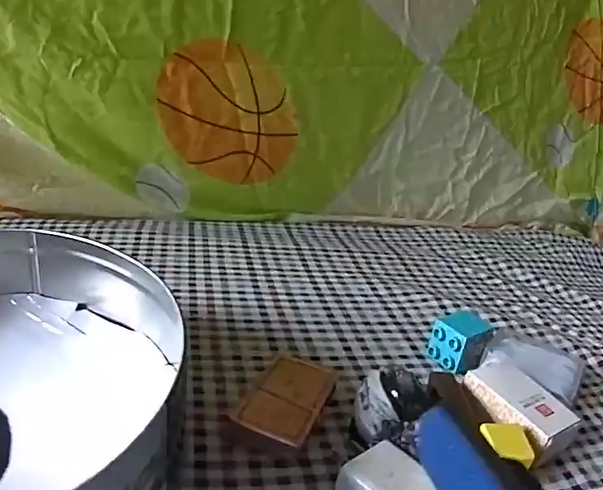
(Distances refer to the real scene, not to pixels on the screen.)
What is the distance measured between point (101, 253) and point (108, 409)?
0.339ft

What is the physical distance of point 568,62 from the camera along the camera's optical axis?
611 millimetres

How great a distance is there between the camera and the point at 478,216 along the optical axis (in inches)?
25.79

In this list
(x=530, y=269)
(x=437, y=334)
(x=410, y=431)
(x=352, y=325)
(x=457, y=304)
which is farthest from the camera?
(x=530, y=269)

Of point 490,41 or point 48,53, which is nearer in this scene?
point 48,53

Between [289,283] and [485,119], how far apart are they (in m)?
0.36

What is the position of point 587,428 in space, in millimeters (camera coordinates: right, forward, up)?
(209, 293, -123)

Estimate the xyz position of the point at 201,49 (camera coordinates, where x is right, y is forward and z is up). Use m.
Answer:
(-0.095, 0.466, 0.199)

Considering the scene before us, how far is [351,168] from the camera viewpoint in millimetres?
574

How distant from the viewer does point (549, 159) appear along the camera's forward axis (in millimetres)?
654

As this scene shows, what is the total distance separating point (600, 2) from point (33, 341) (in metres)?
0.83

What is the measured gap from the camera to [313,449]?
253 mm

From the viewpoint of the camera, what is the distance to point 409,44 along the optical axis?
535 mm

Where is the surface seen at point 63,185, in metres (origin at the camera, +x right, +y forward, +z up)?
(-0.260, 0.497, 0.068)

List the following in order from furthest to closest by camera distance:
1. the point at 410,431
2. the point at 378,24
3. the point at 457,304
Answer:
the point at 378,24, the point at 457,304, the point at 410,431

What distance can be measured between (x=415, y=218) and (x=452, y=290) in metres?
0.17

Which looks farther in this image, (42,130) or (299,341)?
(42,130)

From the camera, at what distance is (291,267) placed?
481mm

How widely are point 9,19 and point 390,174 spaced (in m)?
0.46

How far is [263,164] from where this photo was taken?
538mm

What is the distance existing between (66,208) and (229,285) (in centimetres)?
22.9

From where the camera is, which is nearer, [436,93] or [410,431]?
[410,431]

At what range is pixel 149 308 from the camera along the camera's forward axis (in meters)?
0.28
